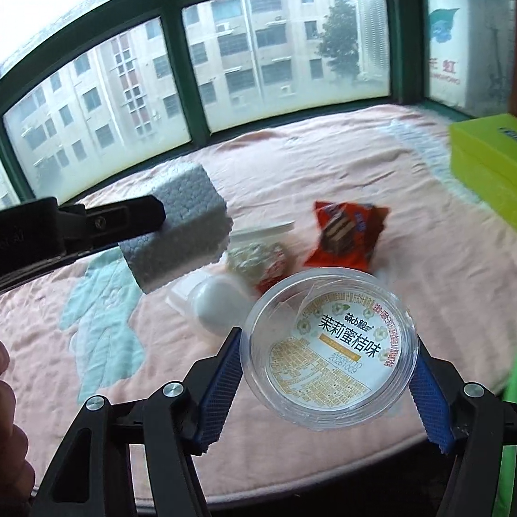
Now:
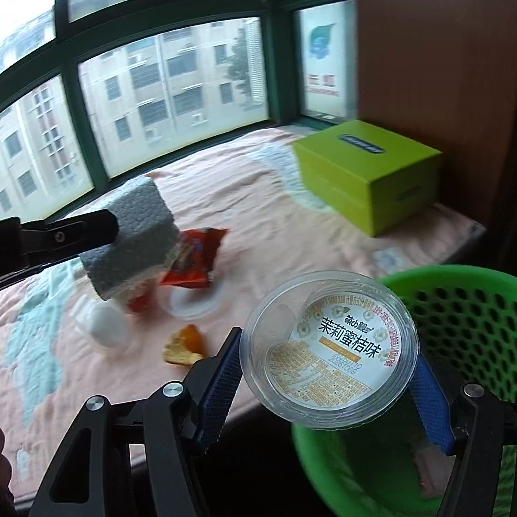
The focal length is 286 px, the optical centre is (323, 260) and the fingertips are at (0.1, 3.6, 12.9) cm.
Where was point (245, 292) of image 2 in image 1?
[413, 289]
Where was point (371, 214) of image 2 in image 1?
out of view
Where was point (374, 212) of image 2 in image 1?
out of view
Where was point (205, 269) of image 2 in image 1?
[367, 255]
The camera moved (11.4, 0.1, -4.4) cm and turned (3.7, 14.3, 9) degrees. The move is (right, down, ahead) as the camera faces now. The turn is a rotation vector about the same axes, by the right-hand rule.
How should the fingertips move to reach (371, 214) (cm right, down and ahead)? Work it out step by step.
Match in image 1: out of view, so can't triangulate
Estimated depth ≈ 35.8 cm
Right of the camera ≈ 6.2 cm
Down from the camera ≈ -5.8 cm
From the fingertips = (right, down, depth) − fingertips = (6.2, -5.8, 35.8) − (0.1, 3.6, 12.9) = (6.1, -9.4, 22.9) cm
Would closing now pinch that exact spot? no
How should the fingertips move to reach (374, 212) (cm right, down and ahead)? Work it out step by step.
Match in image 1: out of view, so can't triangulate
Estimated depth ≈ 35.7 cm
Right of the camera = (x − centre x) × depth / focal length = (374 − 323) × 35.7 / 286 = 6.4 cm
Down from the camera = (y − centre y) × depth / focal length = (212 − 260) × 35.7 / 286 = -6.0 cm
From the fingertips = (right, down, depth) − fingertips = (6.4, -6.0, 35.7) − (0.1, 3.6, 12.9) = (6.3, -9.6, 22.8) cm
Would closing now pinch that exact spot? no
